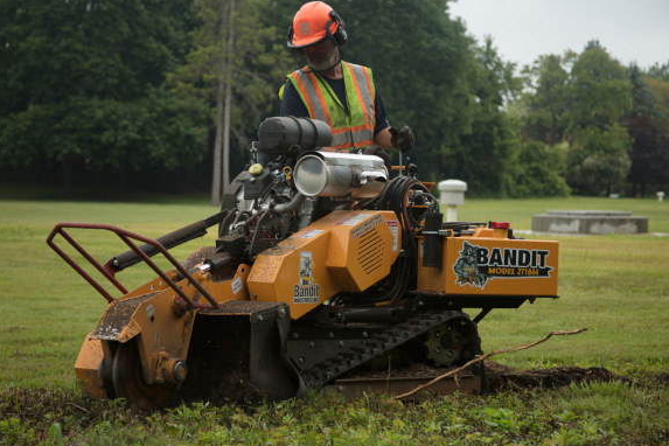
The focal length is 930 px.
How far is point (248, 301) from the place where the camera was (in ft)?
21.7

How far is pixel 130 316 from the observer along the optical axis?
5972 mm

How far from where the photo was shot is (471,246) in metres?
7.55

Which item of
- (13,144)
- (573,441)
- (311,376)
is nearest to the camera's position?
(573,441)

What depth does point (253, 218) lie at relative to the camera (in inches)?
281

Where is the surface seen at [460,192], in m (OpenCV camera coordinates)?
(3.56, -0.87, 26.16)

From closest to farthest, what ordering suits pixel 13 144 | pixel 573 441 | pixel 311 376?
pixel 573 441 < pixel 311 376 < pixel 13 144

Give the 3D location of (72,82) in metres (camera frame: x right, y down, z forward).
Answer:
(-15.26, -8.21, 53.91)

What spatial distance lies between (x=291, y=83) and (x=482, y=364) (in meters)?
2.95

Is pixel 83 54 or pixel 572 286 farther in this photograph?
pixel 83 54

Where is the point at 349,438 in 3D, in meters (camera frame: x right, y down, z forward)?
(0.09, 1.26, 5.43)

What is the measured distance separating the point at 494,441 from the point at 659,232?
79.3ft

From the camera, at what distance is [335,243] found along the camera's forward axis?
697 cm

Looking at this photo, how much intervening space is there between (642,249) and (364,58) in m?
39.7

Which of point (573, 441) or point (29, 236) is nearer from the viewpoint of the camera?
point (573, 441)

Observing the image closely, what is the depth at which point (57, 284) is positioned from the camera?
14830 mm

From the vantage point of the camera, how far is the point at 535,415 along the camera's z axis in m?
6.30

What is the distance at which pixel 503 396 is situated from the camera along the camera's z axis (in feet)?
24.4

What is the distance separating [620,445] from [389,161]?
11.3 ft

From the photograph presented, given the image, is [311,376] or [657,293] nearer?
[311,376]

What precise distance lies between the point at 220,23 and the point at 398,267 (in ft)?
156

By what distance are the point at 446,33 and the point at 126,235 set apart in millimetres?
58983

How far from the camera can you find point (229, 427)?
5962 millimetres
